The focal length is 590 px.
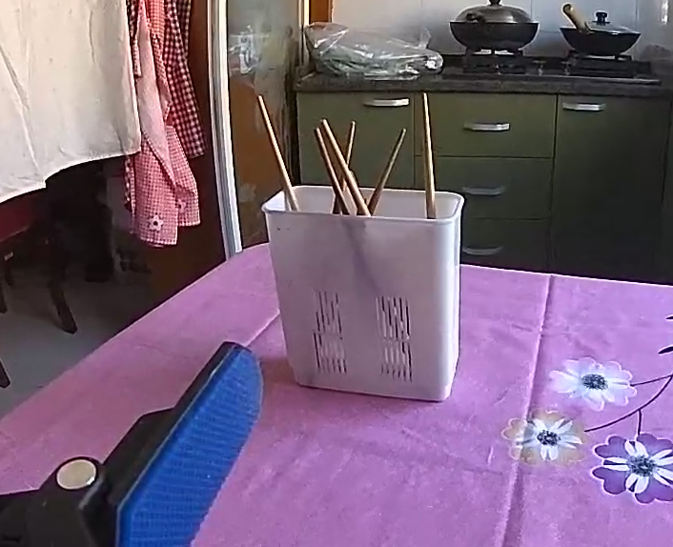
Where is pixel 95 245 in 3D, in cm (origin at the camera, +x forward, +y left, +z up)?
(237.5, 104.2, 8.5)

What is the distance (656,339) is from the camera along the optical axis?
49.4 centimetres

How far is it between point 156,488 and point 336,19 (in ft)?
8.009

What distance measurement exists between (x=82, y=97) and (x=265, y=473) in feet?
3.989

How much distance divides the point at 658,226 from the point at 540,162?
0.498 meters

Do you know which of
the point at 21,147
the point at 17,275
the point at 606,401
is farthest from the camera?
the point at 17,275

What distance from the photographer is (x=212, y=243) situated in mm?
1547

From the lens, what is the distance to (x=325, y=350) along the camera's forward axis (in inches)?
18.53

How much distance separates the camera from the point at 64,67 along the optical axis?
124.5cm

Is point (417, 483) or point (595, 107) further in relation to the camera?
point (595, 107)

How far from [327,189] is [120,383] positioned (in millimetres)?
260

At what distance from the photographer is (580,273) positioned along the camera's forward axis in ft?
6.533

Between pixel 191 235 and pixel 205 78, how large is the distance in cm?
41.6

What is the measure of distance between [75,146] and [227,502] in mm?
1212

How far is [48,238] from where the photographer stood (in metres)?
1.961

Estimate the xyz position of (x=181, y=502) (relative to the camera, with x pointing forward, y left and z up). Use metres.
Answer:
(0.091, 0.028, -0.038)

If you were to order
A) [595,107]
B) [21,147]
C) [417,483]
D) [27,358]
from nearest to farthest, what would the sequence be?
[417,483] < [21,147] < [595,107] < [27,358]

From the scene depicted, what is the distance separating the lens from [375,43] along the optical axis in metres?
1.877

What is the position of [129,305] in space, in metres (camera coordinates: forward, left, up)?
(2.202, 0.817, -0.142)

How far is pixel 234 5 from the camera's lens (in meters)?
1.439

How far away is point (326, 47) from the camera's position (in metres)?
1.892

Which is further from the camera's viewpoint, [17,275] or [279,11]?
[17,275]

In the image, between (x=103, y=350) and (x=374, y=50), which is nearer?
(x=103, y=350)
